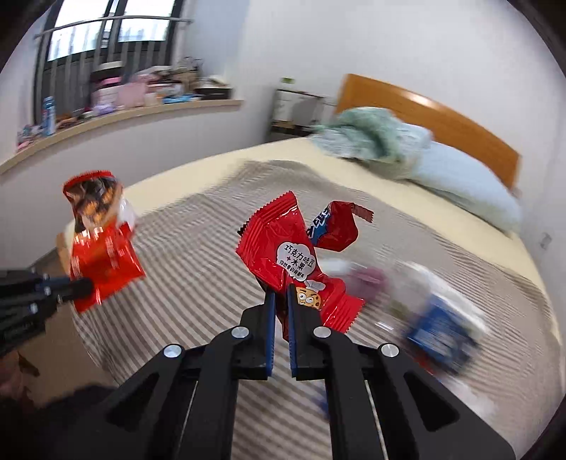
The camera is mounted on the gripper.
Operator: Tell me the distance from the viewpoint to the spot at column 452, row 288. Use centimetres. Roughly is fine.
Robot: 38
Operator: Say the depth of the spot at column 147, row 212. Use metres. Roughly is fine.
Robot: 0.40
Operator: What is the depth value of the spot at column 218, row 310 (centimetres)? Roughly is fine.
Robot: 27
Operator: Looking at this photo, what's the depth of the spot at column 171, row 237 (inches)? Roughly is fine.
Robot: 14
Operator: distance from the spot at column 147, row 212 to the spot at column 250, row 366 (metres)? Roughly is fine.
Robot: 0.45
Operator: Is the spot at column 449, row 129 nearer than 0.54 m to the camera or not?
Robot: no
